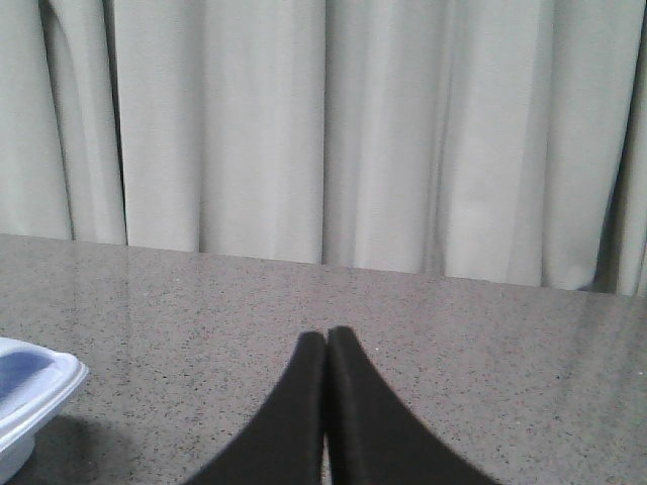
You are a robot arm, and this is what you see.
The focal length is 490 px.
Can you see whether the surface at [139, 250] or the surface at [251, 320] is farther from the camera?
surface at [139, 250]

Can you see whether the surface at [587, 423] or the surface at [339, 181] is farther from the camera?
surface at [339, 181]

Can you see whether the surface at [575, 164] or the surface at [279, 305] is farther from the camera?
surface at [575, 164]

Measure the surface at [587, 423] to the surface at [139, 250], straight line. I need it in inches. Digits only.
21.4

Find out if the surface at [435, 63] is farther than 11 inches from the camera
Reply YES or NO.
YES

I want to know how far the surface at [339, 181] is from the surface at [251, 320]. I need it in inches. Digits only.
9.4

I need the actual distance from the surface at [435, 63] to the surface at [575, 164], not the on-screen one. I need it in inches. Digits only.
8.7

